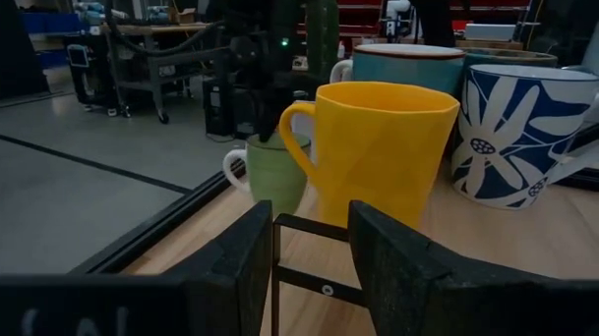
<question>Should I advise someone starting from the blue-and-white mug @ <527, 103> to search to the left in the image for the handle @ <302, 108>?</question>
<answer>yes</answer>
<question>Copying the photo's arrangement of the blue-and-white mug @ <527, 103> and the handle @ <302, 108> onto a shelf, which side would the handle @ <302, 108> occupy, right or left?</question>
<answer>left</answer>
